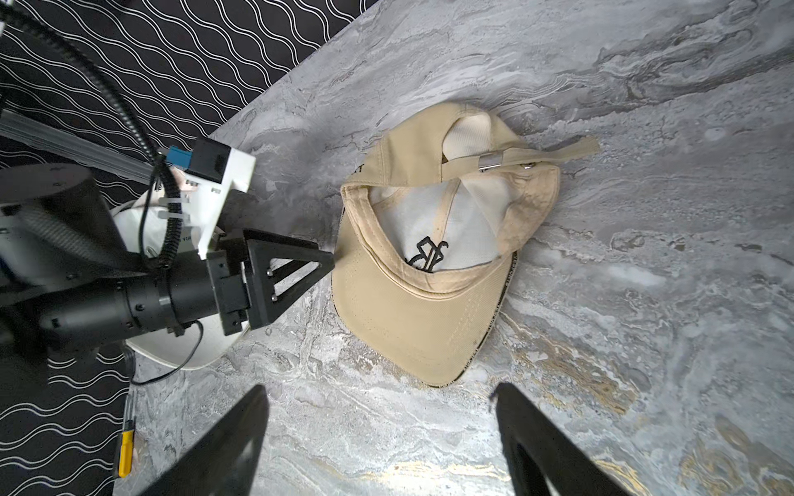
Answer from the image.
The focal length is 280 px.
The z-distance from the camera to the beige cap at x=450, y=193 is 12 inches.
